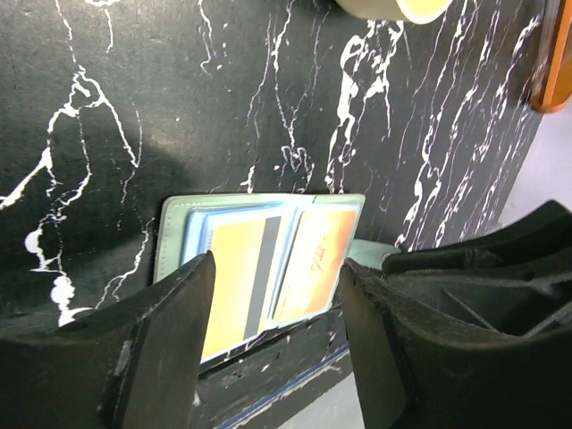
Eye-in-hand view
Relative to the camera, the spot at (x=292, y=130) sits at a depth of 20 cm.
The distance between the camera and the spot at (x=307, y=77) comes out to 19 cm.
The distance between the camera and the spot at (x=519, y=82) comes out to 42 cm.
The photo places the spot at (x=62, y=141) at a depth of 12 cm.
For the spot at (x=378, y=74) versus the spot at (x=531, y=20), closer to the camera is the spot at (x=378, y=74).
The camera is separated from the spot at (x=412, y=50) by 25 cm.
